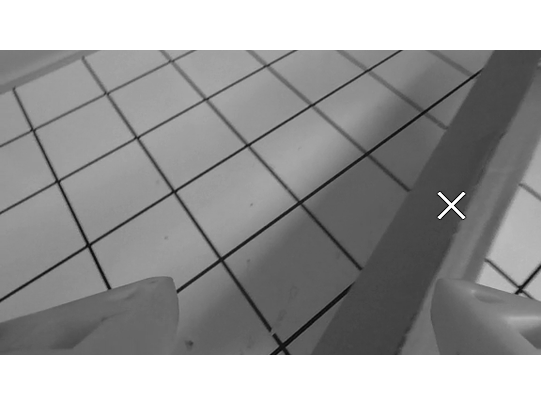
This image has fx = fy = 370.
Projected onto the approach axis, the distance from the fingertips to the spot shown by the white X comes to 5 inches.
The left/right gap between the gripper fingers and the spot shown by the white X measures 3 inches right.
